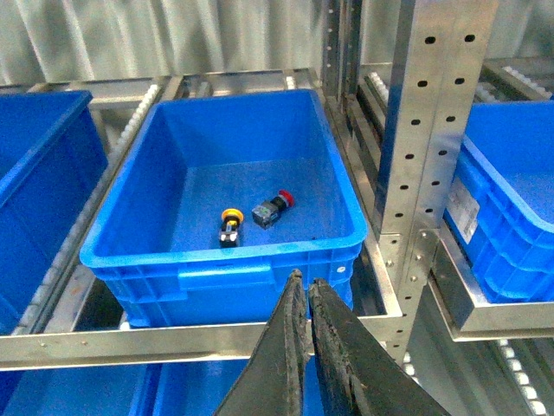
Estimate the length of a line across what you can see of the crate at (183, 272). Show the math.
Actual span: about 32.2 cm
Opposite edges: (96, 221), (356, 198)
Span in the image = sqrt((356 - 96)^2 + (221 - 198)^2) = 261 px
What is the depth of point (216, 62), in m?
1.116
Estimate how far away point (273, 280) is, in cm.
38.9
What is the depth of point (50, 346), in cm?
47.6
